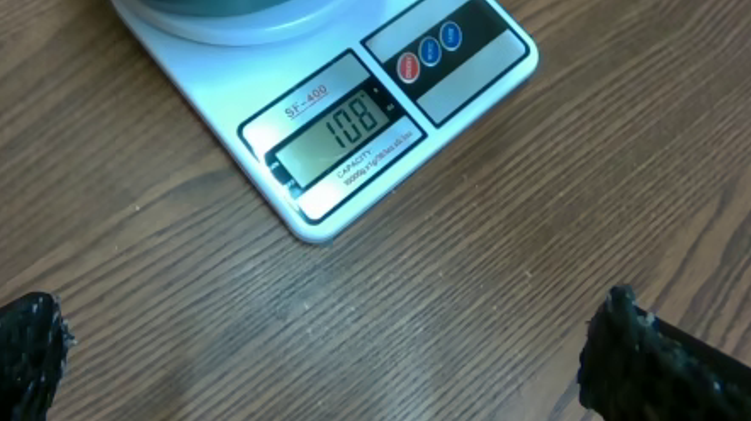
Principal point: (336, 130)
Question: xyz of the display relative to the camera, in centimeters, axes x right, y down, z forward.
Answer: (0.9, -0.5, 25.0)

